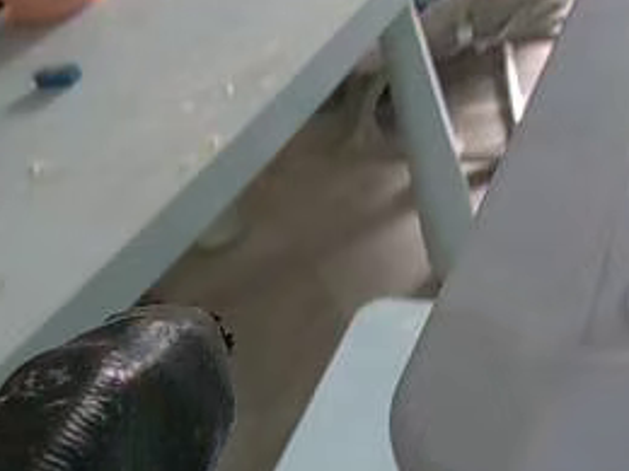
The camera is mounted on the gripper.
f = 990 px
> Quick one: depth of the spot at pixel [560, 363]?
A) 223 mm B) 149 mm C) 334 mm
B) 149 mm
> Tell me how far into the scene the spot at pixel [76, 409] sits, measured from the camera.
A) 41 mm B) 75 mm
B) 75 mm
> Work out how far the spot at pixel [223, 124] is from the camera's viewpoint.
A) 880 mm B) 1306 mm C) 592 mm
A) 880 mm
